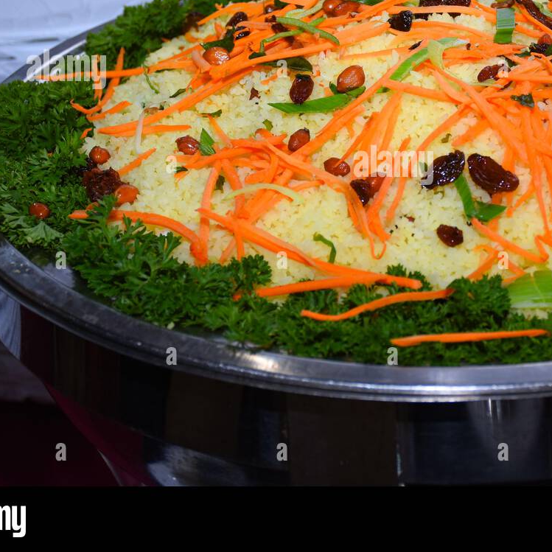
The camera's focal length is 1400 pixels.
In this image, which is closer: the shredded carrot at (466, 337) or the green onion slice at (319, 103)? shredded carrot
Distance of the point at (376, 136) from the lens (cm)? Number only. 62.2
Estimate the distance from the camera to the mound of rice at (419, 124). Measure in cm. Number only. 62.9
How far does the camera sit from the point at (415, 213) (cm)? Number only. 60.8
Give the depth of the point at (491, 77) relative to the camera. Measure in cm. Number only. 63.4
The mound of rice at (419, 124) and the point at (415, 213): distance (cm)? Number only. 4.5
